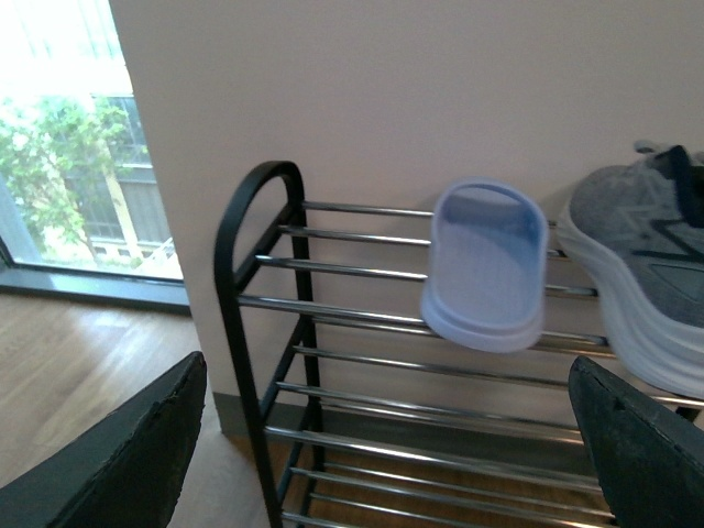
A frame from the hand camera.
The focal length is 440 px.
Question: The white textured shoe sole left of the gripper?
Answer: no

Question: The grey shoe near column 631, row 220 left of the gripper?
Answer: no

Question: Along the approach direction, how far must the gripper still advance to reach the white textured shoe sole? (in m) Leave out the unit.
Answer: 0.135

Question: In the direction the gripper is pointing, how far off is the grey shoe near column 631, row 220? (in m) Leave out the unit.
Answer: 0.221

